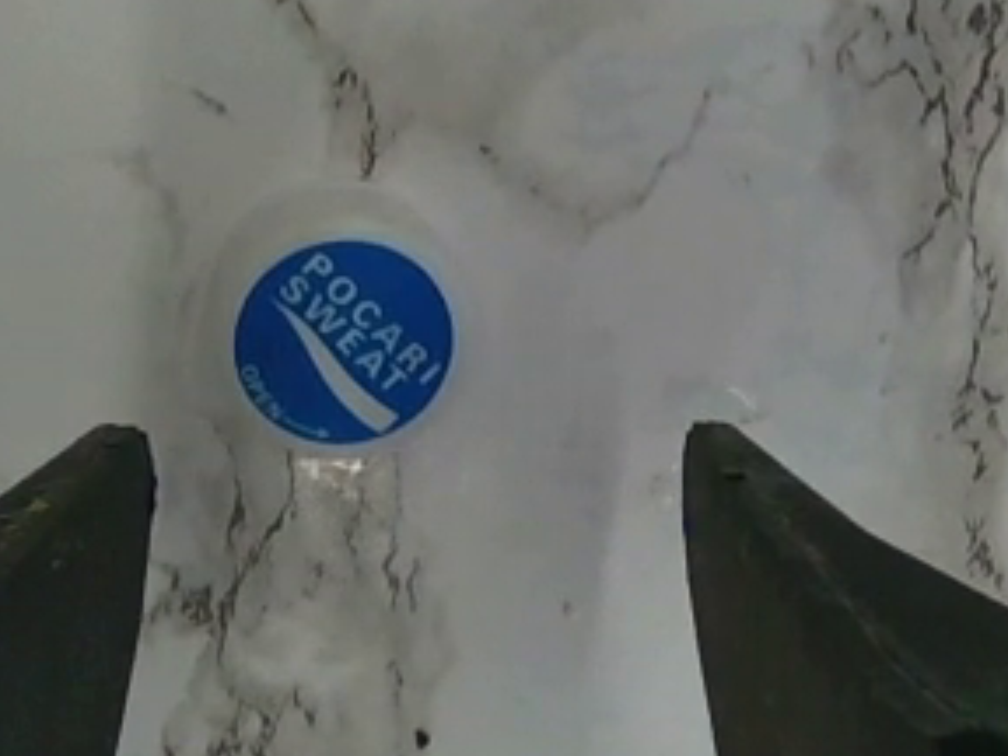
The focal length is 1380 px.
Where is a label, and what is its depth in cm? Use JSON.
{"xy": [344, 337], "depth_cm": 15.3}
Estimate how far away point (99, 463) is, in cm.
13.2
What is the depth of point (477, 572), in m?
0.182
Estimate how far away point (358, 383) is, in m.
0.155
